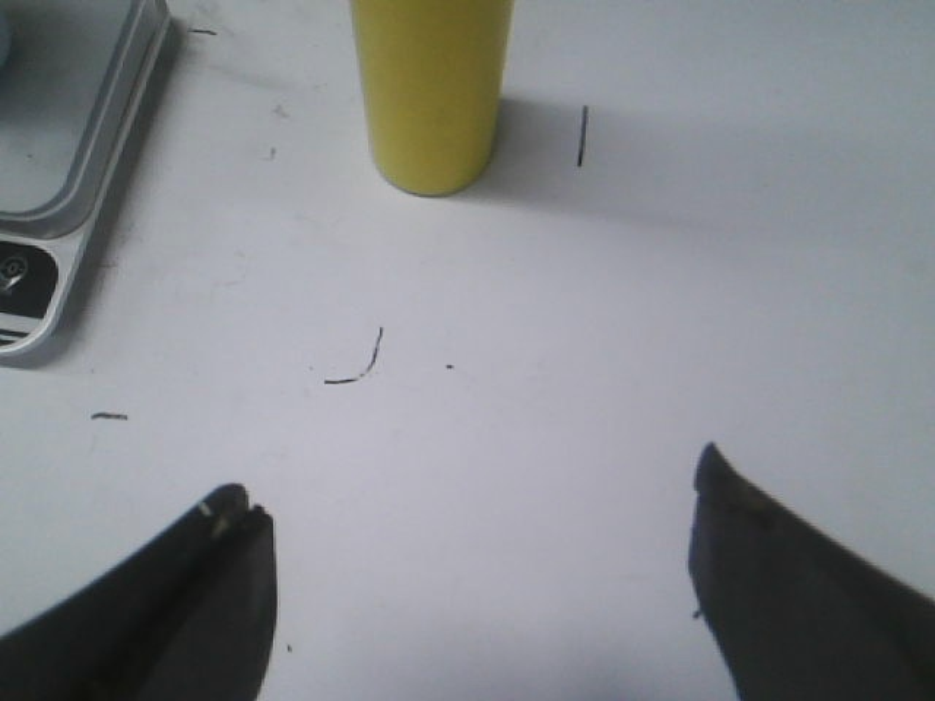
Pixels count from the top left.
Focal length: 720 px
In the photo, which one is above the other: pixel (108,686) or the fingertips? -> The fingertips appear above pixel (108,686) in the photo.
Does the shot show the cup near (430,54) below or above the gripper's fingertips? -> The cup near (430,54) appears above the gripper's fingertips in the shot.
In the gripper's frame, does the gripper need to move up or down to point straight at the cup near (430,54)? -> Shift up.
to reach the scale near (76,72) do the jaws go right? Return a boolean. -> false
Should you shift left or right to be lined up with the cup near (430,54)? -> Left, no doubt.
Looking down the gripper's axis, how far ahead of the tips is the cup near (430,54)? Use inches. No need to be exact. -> 7 inches ahead.
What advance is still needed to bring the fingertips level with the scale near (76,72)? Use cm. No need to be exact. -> That'd be 25 centimeters.
